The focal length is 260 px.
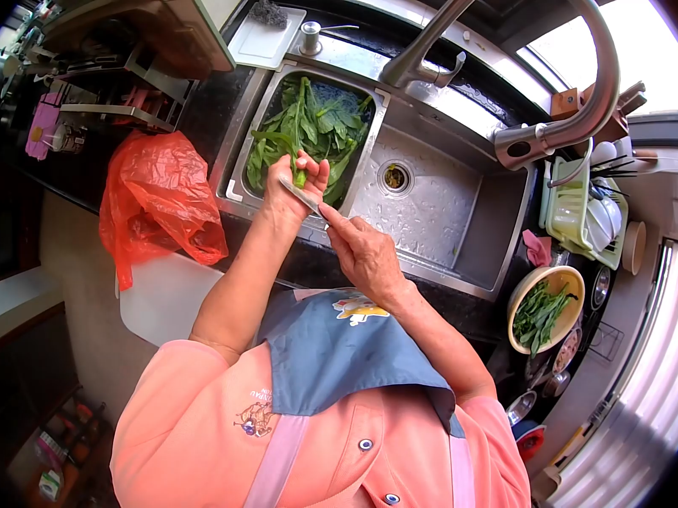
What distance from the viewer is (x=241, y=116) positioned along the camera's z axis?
449 mm

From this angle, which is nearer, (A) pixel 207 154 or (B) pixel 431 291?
(A) pixel 207 154

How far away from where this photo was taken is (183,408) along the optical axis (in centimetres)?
17.6

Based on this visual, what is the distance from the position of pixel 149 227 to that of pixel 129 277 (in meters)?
0.136

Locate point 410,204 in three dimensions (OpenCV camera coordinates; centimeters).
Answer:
(21.8, -14.9, 75.8)

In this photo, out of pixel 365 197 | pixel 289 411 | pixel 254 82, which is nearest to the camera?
pixel 289 411

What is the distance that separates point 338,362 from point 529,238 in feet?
2.038

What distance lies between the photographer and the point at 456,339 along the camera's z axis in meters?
0.355

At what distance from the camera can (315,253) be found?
1.725 feet

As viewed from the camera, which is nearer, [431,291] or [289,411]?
[289,411]

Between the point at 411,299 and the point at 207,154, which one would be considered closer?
the point at 411,299

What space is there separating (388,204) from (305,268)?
35.5cm

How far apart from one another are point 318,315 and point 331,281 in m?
0.183

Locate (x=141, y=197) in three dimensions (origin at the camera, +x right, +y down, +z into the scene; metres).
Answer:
(-0.333, -0.094, 0.337)

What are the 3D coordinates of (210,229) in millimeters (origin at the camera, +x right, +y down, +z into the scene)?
(-260, -48, 479)

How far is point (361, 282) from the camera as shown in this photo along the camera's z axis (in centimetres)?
35.1

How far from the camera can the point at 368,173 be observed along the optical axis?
721mm

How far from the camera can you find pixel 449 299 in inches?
22.80

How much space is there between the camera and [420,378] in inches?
7.63

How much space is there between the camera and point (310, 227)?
51.3 cm

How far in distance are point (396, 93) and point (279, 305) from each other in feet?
1.711

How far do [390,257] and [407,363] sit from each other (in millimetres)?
170

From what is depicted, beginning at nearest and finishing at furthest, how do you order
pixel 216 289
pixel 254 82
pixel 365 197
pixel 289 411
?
pixel 289 411 < pixel 216 289 < pixel 254 82 < pixel 365 197
